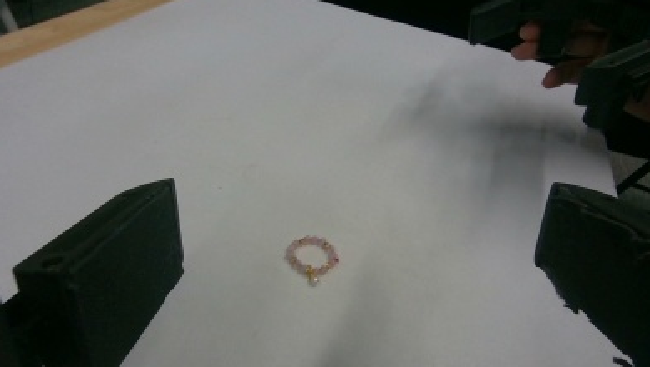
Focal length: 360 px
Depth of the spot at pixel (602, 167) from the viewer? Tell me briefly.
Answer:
Approximately 300 millimetres.
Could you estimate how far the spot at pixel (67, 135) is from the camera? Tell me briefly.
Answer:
About 260 millimetres from the camera.
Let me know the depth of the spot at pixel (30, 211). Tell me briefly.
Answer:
Its depth is about 212 millimetres.
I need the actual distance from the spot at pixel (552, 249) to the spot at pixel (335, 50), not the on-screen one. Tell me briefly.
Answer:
Estimated: 358 millimetres.
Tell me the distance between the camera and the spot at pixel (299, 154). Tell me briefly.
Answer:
Depth: 272 millimetres.
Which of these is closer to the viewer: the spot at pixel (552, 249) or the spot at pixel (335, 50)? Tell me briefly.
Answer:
It looks like the spot at pixel (552, 249) is nearer.
